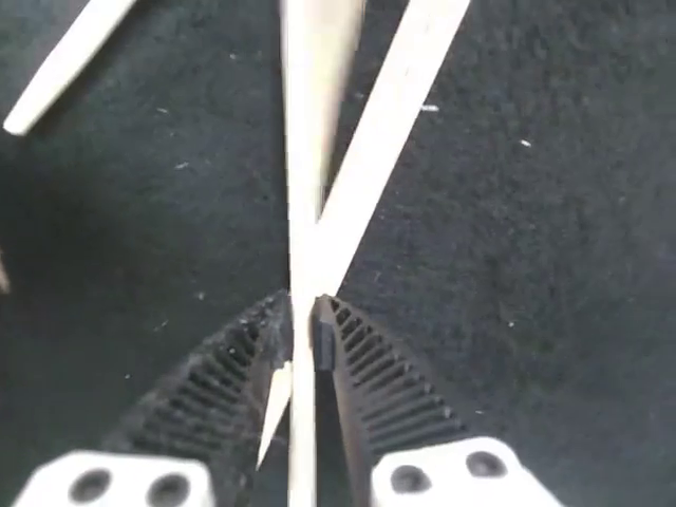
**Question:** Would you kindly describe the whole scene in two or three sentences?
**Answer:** A gripper with two dark, ribbed fingers on white mounts reaches over a dark surface. A pale, thin stick runs between the fingers, and other pale, wood-like pieces lie nearby. Small light-coloured specks are scattered across the surface.

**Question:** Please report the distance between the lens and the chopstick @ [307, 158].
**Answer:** I'd say 111 mm.

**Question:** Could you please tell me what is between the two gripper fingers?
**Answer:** A pale, thin stick

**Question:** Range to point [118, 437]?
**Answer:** I'd estimate 82 mm.

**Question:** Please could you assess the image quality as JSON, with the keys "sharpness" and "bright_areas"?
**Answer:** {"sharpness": "somewhat blurry", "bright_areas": "the pale sticks and white gripper parts look washed out"}

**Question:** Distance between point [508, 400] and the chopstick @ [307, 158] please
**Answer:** The distance is about 85 mm.

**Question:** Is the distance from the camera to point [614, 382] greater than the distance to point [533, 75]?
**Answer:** Yes.

